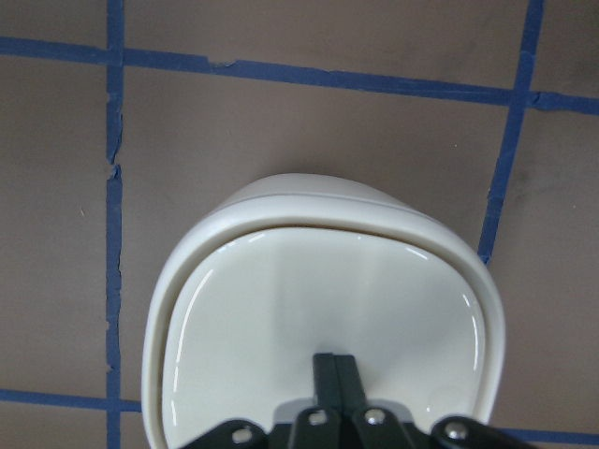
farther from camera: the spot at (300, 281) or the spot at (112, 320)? spot at (112, 320)
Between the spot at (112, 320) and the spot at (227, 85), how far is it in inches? 6.9
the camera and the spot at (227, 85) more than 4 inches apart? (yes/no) Yes
